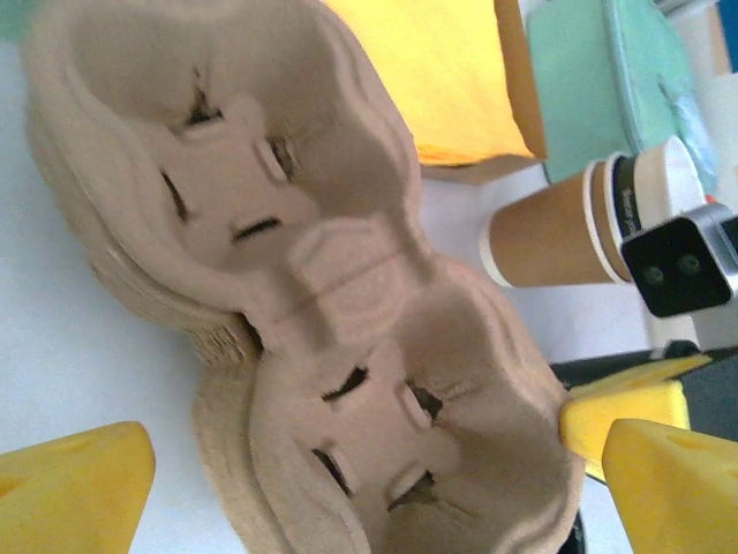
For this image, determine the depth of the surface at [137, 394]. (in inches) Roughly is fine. The surface at [137, 394] sits about 7 inches away.
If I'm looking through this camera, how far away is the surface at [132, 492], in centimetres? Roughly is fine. It's 9 centimetres away.
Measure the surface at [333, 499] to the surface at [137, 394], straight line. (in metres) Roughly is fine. Around 0.10 metres.
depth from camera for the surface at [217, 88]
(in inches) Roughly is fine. The surface at [217, 88] sits about 6 inches away.
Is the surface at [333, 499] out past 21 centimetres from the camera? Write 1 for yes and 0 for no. 0
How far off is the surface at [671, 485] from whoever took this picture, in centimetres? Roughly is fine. 7 centimetres, roughly.
